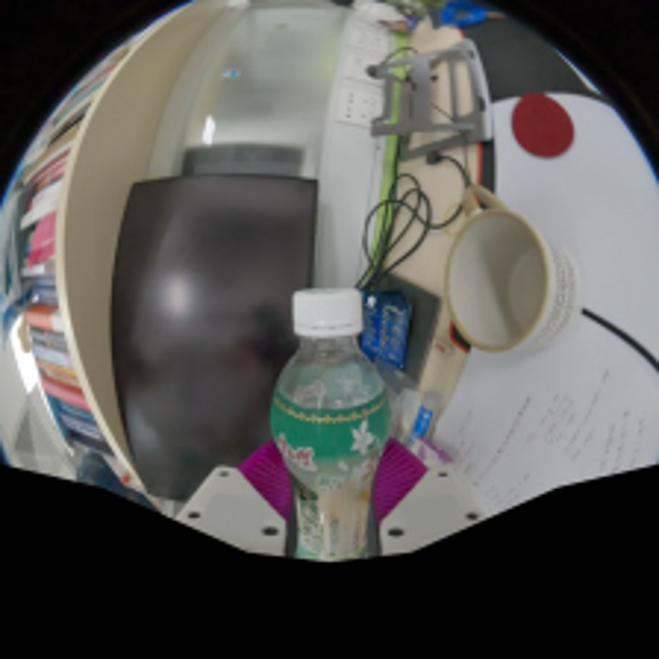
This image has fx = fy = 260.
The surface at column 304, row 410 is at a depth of 9.5 cm.
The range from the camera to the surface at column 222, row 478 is 8.6 cm.
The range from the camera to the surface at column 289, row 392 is 10.2 cm.
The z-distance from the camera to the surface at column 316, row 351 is 10.6 cm.
